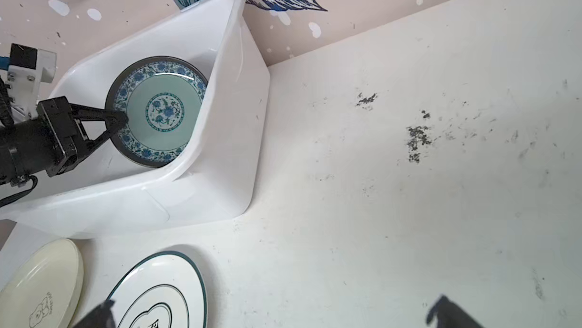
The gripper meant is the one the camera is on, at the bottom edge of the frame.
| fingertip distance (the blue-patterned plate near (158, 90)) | 42.5 centimeters |
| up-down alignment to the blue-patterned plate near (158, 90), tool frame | 6.9 centimeters down |
